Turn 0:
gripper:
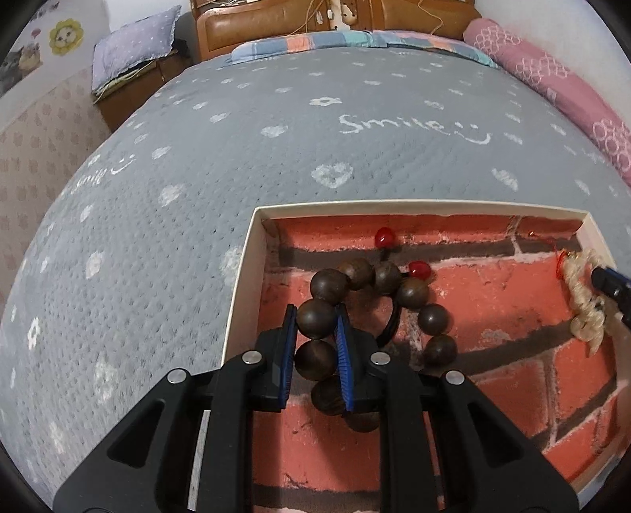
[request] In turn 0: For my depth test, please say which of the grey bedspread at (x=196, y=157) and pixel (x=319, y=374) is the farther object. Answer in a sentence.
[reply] The grey bedspread at (x=196, y=157) sits farther back.
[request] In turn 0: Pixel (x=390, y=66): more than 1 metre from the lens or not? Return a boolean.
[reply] false
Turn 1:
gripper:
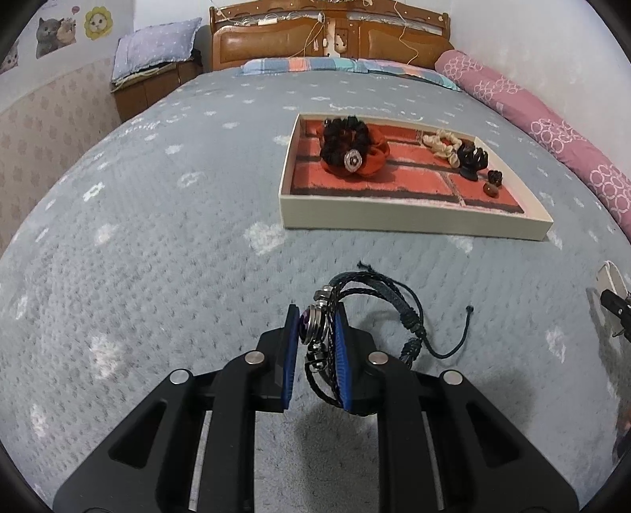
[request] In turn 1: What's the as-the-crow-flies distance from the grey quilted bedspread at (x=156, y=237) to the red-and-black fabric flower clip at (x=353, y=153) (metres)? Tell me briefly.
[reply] roughly 0.224 metres
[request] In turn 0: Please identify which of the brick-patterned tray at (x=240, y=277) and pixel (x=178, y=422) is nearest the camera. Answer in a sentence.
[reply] The closer one is pixel (x=178, y=422).
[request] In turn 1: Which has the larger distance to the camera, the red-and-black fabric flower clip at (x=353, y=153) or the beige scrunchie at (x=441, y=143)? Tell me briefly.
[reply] Farther: the beige scrunchie
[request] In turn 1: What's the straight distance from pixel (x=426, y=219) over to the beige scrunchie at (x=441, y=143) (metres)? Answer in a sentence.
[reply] I'd say 0.194 metres.
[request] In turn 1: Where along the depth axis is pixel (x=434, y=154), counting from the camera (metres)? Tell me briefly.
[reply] 0.325 metres, roughly.
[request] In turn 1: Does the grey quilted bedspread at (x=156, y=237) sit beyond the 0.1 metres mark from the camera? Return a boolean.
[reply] true
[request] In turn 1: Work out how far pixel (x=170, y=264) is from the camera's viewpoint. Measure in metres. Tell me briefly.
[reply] Depth: 0.188 metres.
